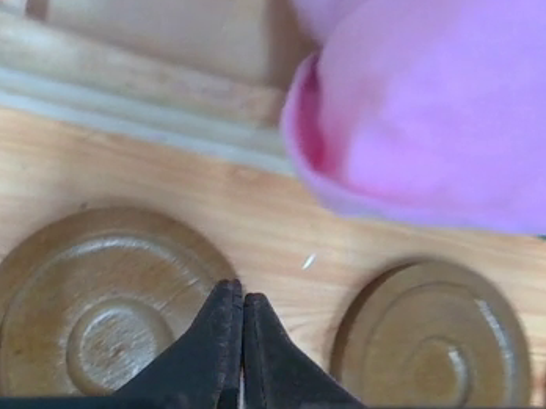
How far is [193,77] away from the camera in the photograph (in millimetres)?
206

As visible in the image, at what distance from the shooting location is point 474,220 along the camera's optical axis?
117 millimetres

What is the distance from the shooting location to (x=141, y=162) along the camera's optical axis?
0.248 metres

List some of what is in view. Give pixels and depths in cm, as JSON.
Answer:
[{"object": "dark coaster", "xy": [85, 322], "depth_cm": 22.3}]

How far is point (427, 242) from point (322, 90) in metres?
0.134

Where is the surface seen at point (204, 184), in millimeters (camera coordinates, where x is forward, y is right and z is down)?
(258, -29, -8)

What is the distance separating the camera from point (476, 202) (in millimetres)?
119

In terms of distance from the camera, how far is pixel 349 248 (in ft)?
0.931

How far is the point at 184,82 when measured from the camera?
0.669 ft

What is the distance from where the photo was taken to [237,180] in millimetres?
265

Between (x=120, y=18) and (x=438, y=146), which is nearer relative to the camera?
(x=438, y=146)

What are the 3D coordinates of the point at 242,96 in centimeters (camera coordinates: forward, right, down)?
(21.2, -1.1, -3.7)

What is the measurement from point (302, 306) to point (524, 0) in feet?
0.598

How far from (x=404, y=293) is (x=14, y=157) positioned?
0.577 ft

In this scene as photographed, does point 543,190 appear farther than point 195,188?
No

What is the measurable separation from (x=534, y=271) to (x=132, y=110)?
0.761 feet

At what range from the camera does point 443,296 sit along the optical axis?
0.952 ft
